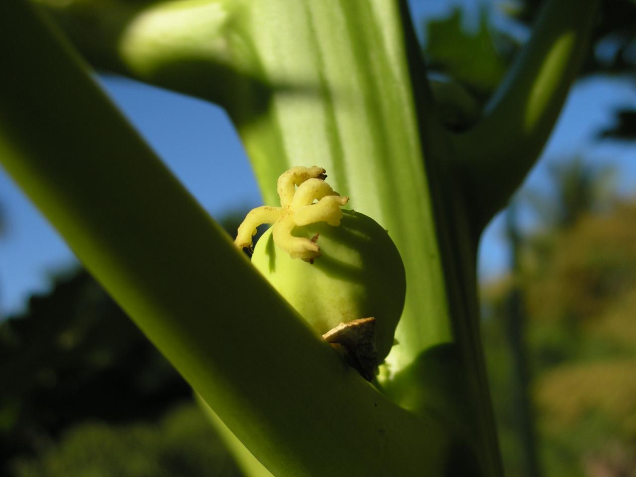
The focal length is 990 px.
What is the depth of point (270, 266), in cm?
16.6
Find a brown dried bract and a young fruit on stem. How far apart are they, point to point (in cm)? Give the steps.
Brown dried bract: at (357, 345), depth ≈ 15.4 cm
Young fruit on stem: at (330, 266), depth ≈ 16.1 cm
Difference in the image plane ≈ 1.3 cm
Depth difference = 16.1 - 15.4 = 0.7 cm
Total distance = √(difference in the image plane² + depth difference²) = √(1.3² + 0.7²) = 1.5 cm
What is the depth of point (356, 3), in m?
0.200
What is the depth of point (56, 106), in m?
0.127
